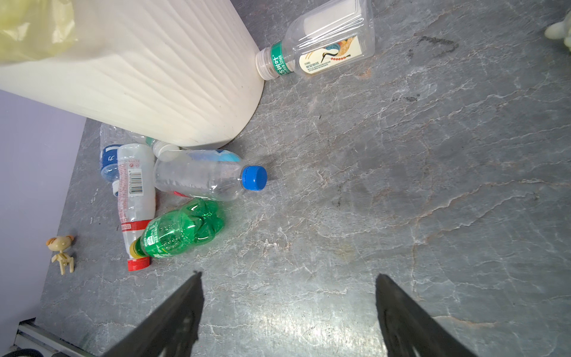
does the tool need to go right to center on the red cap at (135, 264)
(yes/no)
no

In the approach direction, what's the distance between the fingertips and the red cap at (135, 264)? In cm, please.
17.4cm

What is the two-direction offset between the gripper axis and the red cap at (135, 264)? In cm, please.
25.3cm left, 19.3cm down

